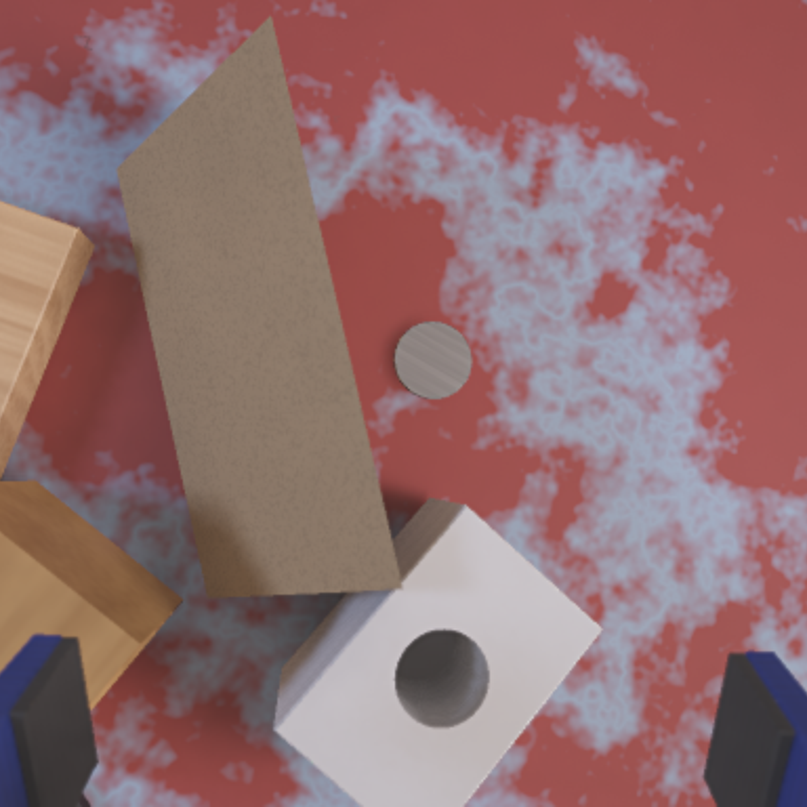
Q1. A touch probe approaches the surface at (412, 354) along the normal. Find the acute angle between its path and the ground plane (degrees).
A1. 90 deg

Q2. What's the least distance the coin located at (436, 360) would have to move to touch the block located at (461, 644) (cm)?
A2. 2.8 centimeters

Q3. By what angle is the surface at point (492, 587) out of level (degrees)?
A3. 0 deg

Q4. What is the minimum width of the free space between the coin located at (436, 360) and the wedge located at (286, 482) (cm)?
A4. 1.7 centimeters

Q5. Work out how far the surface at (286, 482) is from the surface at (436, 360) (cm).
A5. 6.4 centimeters

